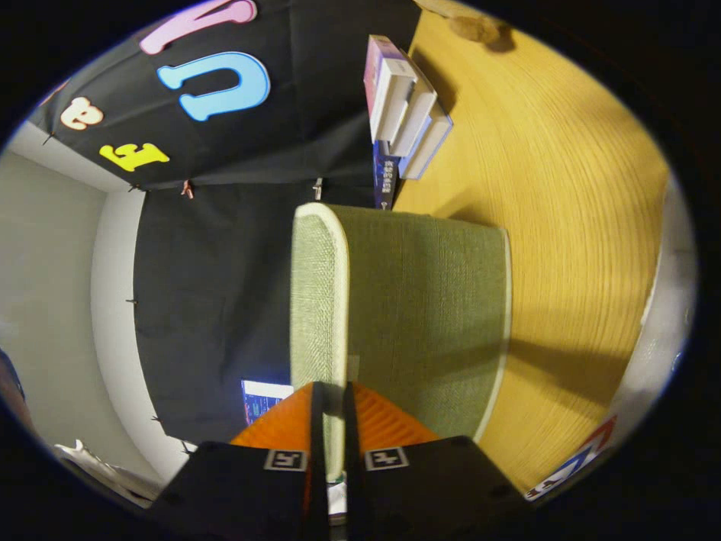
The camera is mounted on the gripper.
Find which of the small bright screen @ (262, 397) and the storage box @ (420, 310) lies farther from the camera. The small bright screen.
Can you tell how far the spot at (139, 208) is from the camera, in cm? 111.2 centimeters.
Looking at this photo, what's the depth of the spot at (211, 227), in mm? 1041 millimeters.
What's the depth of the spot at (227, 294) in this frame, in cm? 102.7 centimeters.
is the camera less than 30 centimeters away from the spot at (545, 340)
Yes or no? Yes.
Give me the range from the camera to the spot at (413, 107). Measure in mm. 236 millimeters.
